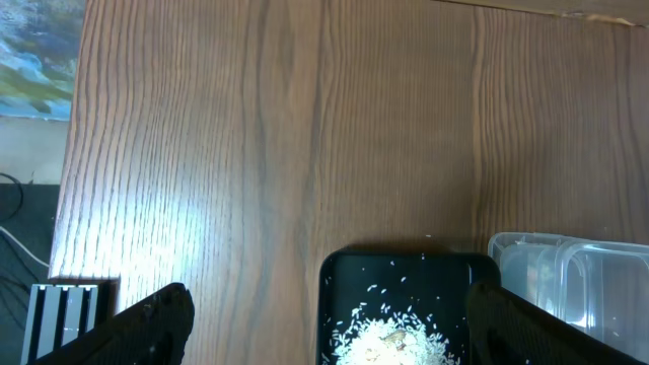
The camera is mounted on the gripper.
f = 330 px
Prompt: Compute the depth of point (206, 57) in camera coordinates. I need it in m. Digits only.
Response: 0.372

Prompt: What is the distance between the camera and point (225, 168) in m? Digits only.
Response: 0.360

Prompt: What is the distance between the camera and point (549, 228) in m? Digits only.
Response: 0.394

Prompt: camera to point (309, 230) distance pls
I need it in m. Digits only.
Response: 0.362

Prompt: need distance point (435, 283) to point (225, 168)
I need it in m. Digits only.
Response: 0.265

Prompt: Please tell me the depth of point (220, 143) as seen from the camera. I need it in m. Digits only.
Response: 0.363

